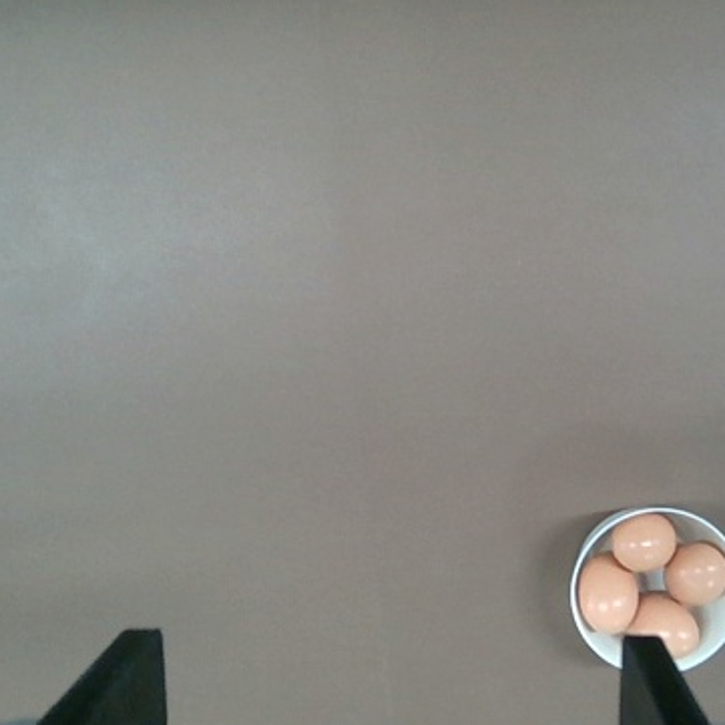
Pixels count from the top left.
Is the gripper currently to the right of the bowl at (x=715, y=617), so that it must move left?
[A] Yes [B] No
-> [B] No
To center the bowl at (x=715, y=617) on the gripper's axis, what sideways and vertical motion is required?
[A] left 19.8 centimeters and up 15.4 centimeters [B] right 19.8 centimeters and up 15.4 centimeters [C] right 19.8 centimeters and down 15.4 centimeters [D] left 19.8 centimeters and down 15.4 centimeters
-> [C] right 19.8 centimeters and down 15.4 centimeters
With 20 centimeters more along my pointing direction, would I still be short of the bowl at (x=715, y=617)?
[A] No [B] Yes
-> [B] Yes
